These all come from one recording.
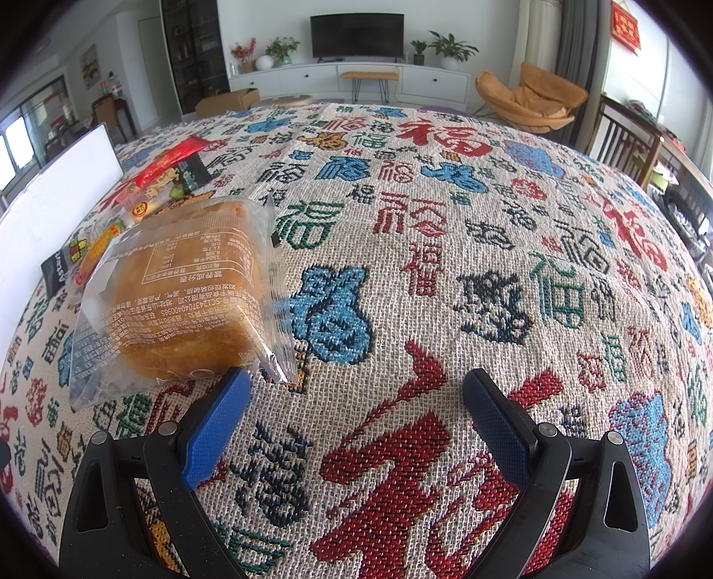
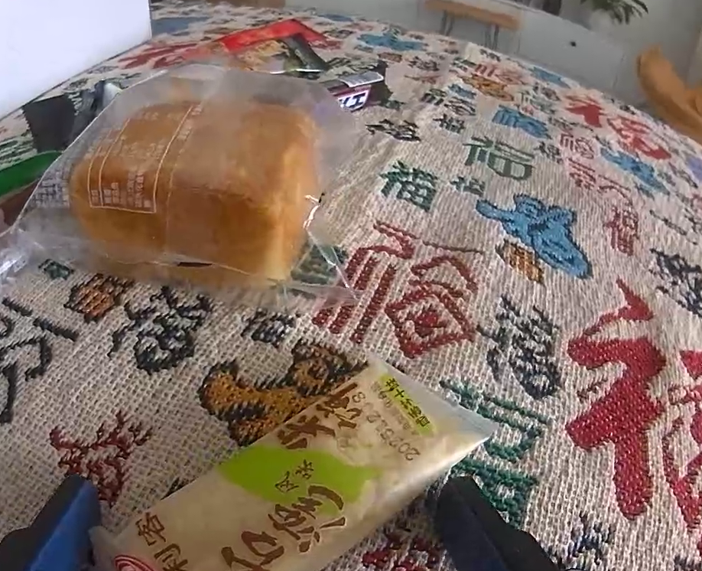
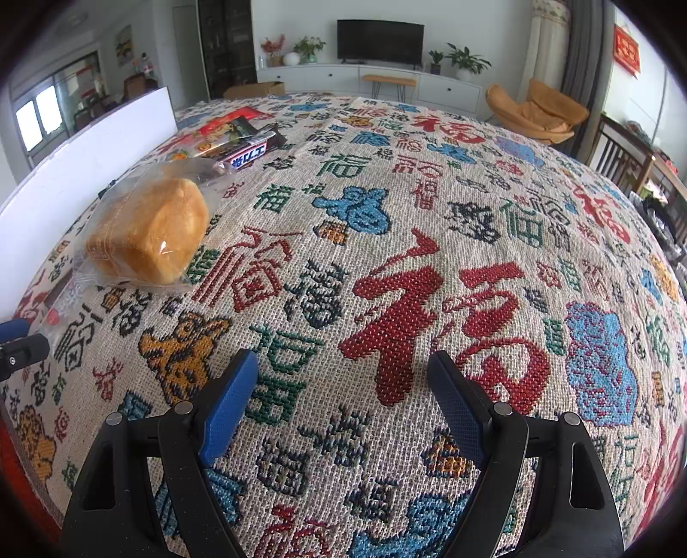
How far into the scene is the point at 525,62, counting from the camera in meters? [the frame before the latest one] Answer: Roughly 0.496 m.
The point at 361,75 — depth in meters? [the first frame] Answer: Roughly 1.799 m.
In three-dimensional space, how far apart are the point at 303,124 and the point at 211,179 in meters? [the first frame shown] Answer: Roughly 0.159 m.
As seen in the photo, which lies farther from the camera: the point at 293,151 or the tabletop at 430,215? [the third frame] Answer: The point at 293,151.
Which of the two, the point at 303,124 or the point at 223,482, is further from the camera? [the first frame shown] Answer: The point at 303,124.
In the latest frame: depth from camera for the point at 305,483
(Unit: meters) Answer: Roughly 0.083 m.
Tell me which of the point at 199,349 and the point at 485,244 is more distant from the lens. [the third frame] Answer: The point at 485,244.
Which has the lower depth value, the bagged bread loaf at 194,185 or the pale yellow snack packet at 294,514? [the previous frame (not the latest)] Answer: The pale yellow snack packet.
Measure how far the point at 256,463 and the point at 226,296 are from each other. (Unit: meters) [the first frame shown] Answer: Roughly 0.068 m.
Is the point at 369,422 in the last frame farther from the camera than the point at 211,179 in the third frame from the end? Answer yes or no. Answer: No.
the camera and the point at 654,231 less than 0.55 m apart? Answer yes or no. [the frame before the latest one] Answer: Yes.
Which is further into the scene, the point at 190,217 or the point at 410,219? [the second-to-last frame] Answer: The point at 410,219.
